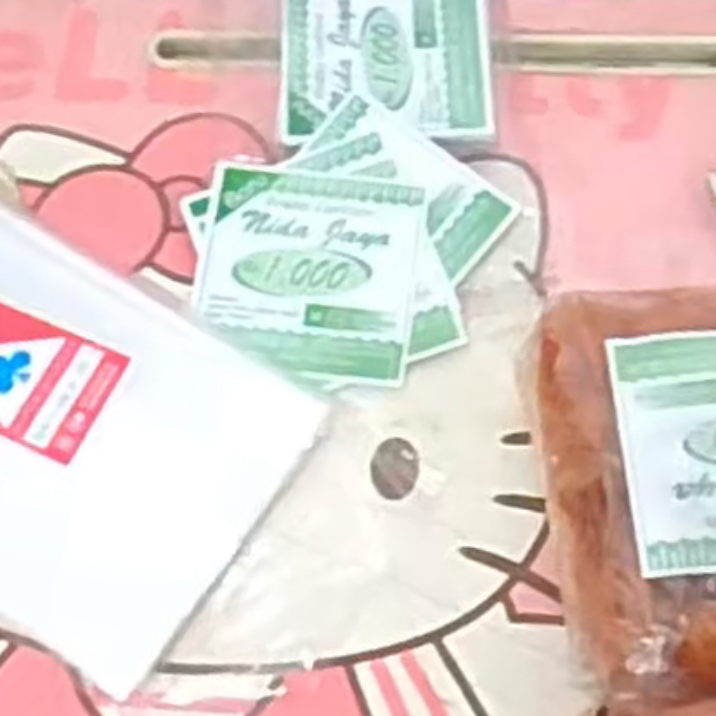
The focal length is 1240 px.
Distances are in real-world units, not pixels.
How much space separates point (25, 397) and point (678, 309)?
0.251 m

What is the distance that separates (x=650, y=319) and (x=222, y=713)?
0.207 m

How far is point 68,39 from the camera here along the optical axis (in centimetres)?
55.9

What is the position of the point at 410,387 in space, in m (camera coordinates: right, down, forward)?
(0.021, 0.012, 0.493)

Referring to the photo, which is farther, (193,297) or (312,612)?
(193,297)

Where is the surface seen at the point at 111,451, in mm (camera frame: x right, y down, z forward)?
(-94, 35, 480)

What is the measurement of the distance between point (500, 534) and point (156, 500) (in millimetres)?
129

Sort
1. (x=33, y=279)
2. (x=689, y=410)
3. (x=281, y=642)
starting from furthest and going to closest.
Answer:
(x=33, y=279)
(x=281, y=642)
(x=689, y=410)

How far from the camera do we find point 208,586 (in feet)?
1.507

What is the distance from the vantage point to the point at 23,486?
47.6 centimetres

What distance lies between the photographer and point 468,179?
518 mm

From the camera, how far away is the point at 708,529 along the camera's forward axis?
38.5cm

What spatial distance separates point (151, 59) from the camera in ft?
1.829

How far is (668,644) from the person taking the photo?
37.2 centimetres

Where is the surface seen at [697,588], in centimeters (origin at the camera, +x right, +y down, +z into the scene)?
(10.3, 7.0, 37.6)

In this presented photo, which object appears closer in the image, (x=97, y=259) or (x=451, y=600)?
(x=451, y=600)

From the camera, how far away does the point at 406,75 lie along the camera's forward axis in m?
0.535

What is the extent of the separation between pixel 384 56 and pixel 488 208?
0.283 ft

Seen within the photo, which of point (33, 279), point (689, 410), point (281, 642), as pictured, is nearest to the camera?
point (689, 410)

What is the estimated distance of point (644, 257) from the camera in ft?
1.668

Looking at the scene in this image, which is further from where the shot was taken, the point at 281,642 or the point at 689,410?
the point at 281,642

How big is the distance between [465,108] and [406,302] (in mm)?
93

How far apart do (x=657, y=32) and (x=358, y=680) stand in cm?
31.5
